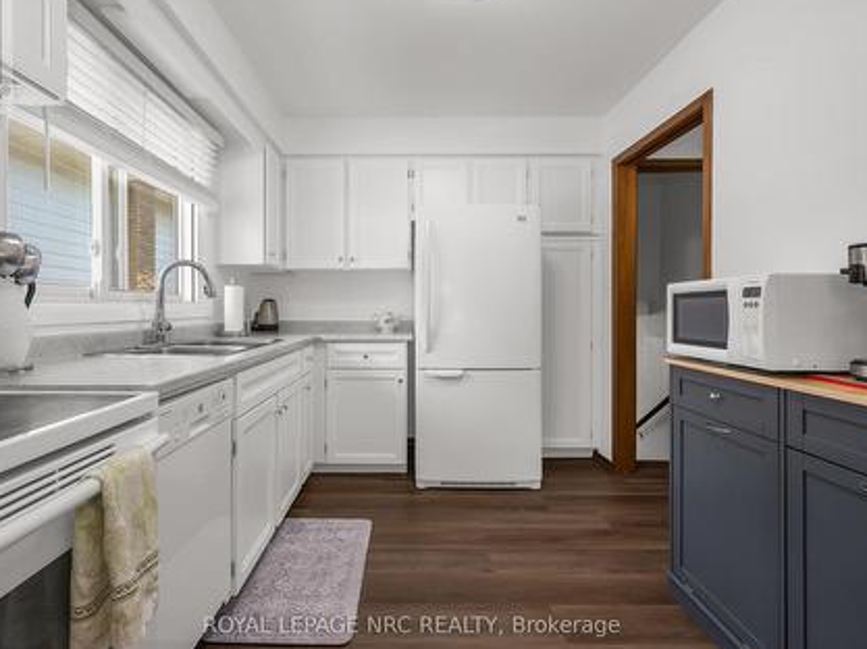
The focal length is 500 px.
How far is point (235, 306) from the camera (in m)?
3.072
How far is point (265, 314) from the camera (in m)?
3.771
